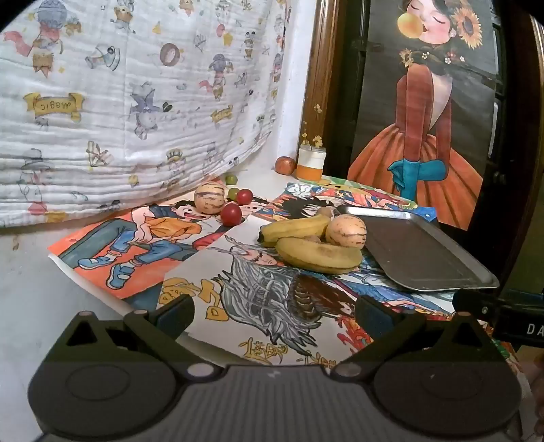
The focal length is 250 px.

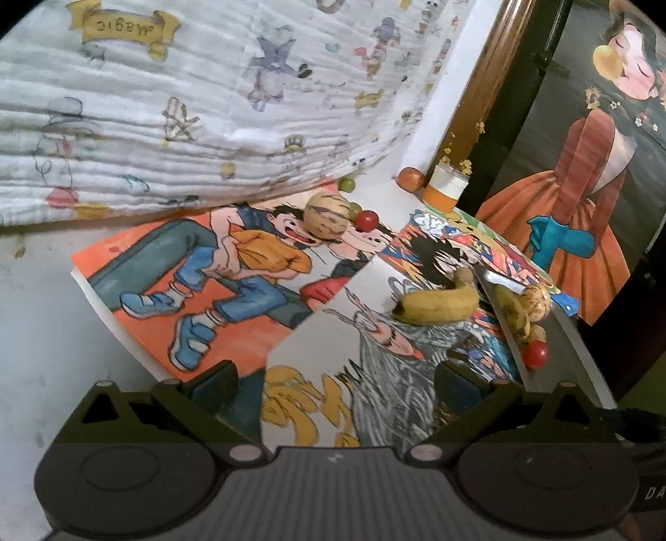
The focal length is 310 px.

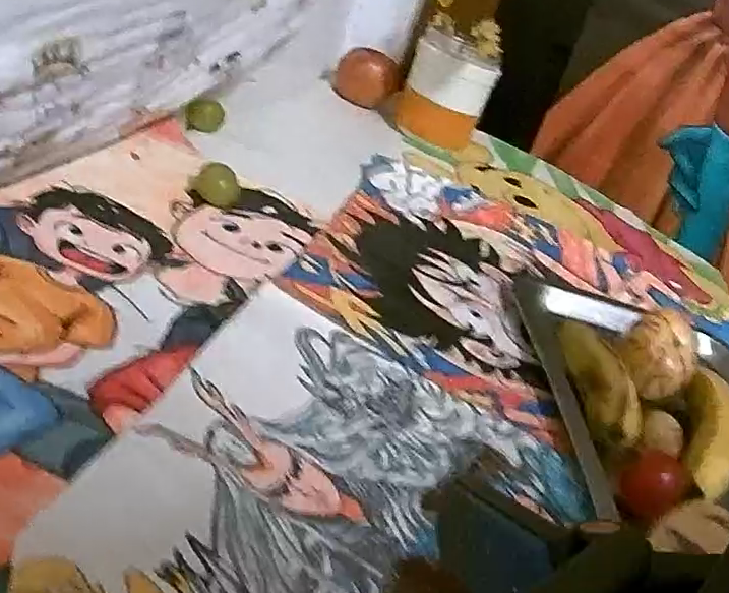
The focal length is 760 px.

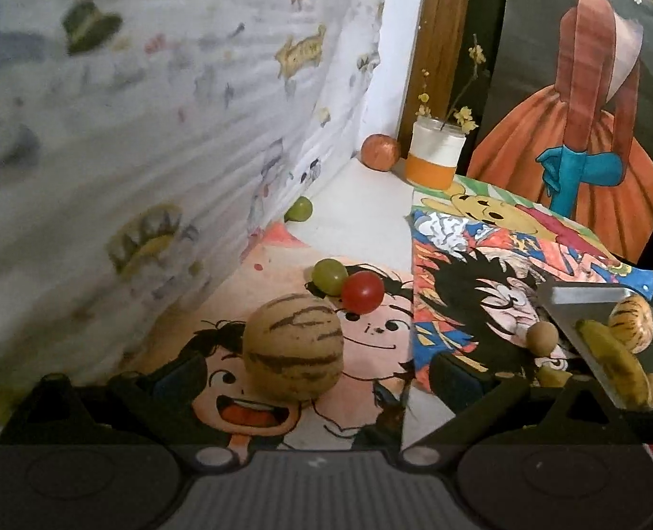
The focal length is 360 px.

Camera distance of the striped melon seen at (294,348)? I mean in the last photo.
It's roughly 14.7 cm from the lens.
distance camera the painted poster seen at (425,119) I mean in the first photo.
Around 79.0 cm.
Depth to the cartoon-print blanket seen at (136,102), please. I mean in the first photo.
Approximately 24.1 cm.
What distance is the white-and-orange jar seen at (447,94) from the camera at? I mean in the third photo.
69.2 cm or so.
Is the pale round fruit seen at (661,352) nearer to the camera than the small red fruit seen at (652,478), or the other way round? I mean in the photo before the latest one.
The small red fruit, by the look of it.
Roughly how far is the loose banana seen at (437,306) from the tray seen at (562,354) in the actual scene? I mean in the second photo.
Close to 25.4 cm.
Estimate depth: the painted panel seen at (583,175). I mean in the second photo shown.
About 67.4 cm.
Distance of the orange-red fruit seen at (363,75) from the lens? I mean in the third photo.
It's roughly 73.3 cm from the lens.
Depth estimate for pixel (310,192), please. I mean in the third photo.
Estimated at 51.4 cm.
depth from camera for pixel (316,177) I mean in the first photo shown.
Looks like 73.3 cm.
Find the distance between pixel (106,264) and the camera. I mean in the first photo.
It's roughly 20.6 cm from the lens.
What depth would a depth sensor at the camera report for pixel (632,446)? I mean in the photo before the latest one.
Roughly 36.9 cm.
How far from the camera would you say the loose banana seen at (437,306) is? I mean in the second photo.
The loose banana seen at (437,306) sits about 25.1 cm away.
